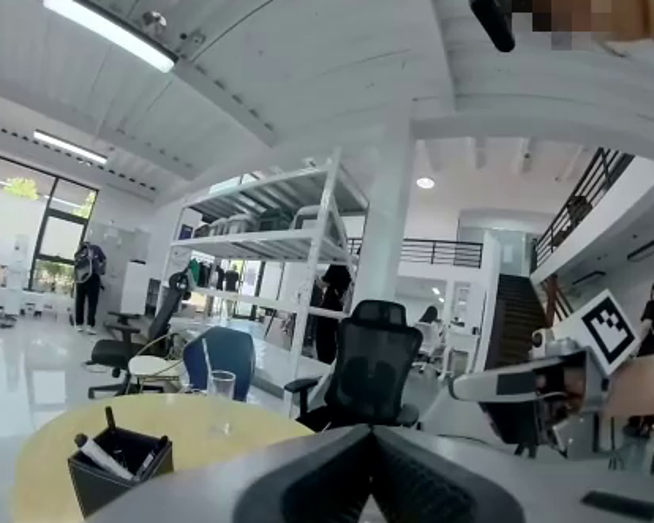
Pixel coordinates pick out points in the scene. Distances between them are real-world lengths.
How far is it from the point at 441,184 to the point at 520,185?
102.09 inches

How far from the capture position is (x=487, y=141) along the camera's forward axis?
18.474ft

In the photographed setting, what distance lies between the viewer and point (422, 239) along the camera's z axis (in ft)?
24.457

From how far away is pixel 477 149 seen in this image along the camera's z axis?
6.080 meters

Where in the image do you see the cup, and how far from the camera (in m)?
(225, 386), 0.463 m

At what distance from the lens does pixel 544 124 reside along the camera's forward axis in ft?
4.338

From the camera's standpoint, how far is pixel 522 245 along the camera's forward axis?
596.5 centimetres

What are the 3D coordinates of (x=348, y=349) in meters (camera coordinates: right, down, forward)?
(0.122, 0.542, 1.393)

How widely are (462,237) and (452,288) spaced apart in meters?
1.791

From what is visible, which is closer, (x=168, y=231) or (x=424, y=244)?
(x=168, y=231)

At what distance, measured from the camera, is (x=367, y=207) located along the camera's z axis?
1.859m

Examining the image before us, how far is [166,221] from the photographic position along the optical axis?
202.43 inches

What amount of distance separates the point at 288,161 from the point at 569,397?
3.105 m

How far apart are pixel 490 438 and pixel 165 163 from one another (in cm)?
500.8

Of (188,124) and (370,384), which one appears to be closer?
(370,384)

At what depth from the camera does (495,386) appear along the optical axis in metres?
0.159

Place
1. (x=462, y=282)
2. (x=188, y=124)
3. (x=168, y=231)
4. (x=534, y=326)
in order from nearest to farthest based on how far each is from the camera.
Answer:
(x=188, y=124), (x=534, y=326), (x=168, y=231), (x=462, y=282)

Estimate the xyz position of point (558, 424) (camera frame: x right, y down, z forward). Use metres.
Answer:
(0.210, 0.142, 0.123)
